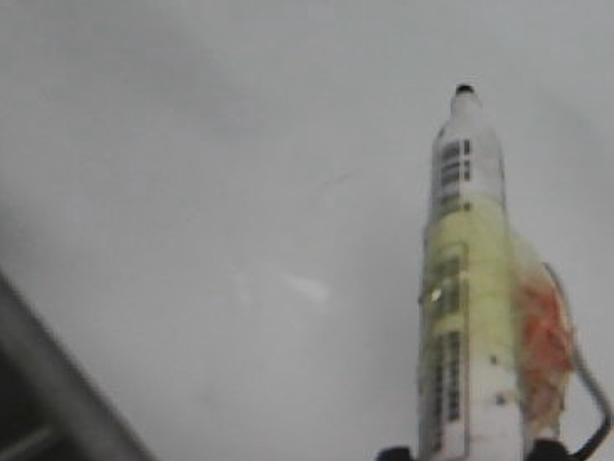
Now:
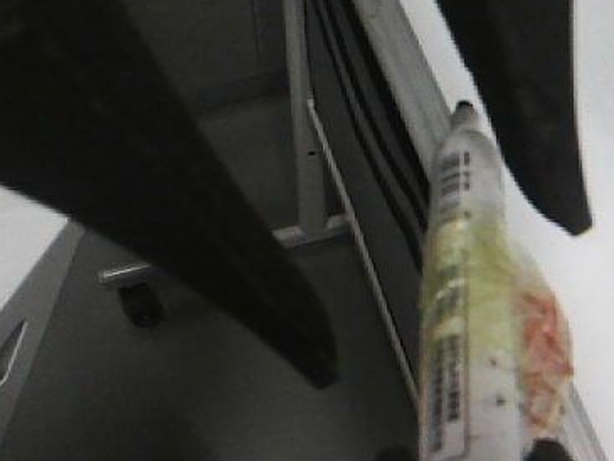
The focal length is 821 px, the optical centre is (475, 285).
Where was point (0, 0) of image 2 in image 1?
moved
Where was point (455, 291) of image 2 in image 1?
moved
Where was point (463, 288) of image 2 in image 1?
moved
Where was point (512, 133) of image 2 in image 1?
moved
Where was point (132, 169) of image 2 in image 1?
moved
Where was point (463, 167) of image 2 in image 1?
moved
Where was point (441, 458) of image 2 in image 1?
moved
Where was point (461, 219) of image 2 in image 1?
moved
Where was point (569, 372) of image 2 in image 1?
moved
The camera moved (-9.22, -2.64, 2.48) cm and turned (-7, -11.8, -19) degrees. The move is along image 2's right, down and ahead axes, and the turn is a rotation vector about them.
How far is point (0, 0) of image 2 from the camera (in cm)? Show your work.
In image 1: it moved, so can't triangulate
Estimated depth: about 8.6 cm
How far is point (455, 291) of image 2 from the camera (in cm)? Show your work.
In image 1: it moved, so can't triangulate
Estimated depth: about 12.7 cm
